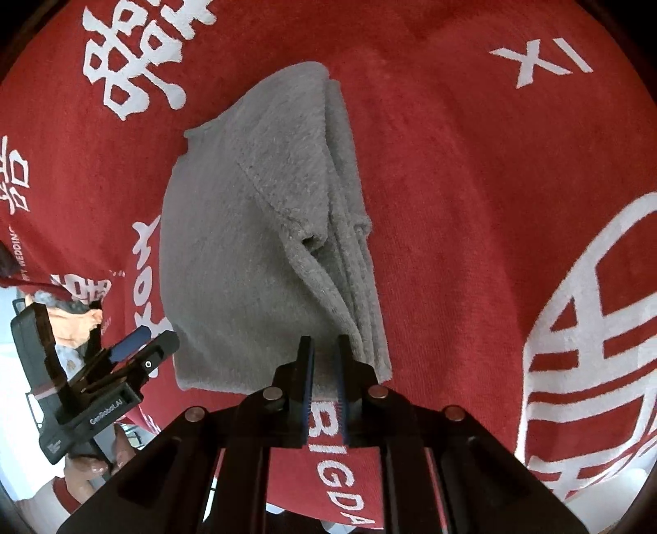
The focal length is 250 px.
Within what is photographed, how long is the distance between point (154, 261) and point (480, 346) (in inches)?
17.25

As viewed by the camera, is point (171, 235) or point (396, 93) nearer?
point (396, 93)

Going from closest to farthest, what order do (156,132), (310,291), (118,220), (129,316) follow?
(310,291)
(156,132)
(118,220)
(129,316)

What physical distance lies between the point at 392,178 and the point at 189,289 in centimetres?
17.1

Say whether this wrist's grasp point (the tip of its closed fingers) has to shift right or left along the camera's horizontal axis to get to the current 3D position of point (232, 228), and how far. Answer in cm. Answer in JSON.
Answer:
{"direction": "left", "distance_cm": 6.0}

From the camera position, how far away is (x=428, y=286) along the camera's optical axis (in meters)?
0.137

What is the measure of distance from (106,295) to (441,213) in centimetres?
97.4

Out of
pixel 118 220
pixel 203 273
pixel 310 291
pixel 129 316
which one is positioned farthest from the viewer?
pixel 129 316

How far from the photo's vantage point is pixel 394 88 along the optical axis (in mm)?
156

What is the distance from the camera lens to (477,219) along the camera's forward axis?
0.427 ft

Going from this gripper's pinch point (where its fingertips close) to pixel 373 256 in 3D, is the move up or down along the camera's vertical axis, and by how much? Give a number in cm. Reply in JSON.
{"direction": "up", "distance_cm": 5.1}

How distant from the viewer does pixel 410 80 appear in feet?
0.493

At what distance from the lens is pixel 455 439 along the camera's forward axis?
0.056m

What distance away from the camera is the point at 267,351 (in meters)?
0.142

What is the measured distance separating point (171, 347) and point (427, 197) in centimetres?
22.0

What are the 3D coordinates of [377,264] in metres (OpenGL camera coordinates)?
(0.033, 0.010, -0.152)

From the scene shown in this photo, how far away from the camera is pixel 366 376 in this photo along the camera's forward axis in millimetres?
91

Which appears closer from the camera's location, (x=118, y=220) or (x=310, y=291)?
(x=310, y=291)

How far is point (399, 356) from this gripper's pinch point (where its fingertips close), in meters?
0.046

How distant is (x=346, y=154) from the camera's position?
5.82 inches

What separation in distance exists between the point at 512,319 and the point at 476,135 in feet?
0.405

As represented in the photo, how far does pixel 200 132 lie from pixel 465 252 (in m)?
0.281

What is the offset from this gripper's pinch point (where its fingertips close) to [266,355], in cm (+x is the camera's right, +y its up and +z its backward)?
(-3.4, -0.8, -1.3)

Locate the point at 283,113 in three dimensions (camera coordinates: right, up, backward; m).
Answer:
(-0.025, 0.106, -0.134)

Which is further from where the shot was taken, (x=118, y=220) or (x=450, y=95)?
(x=118, y=220)

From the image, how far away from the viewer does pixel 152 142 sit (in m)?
0.226

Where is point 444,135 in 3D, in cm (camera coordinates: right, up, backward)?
(8.5, 10.1, -14.1)
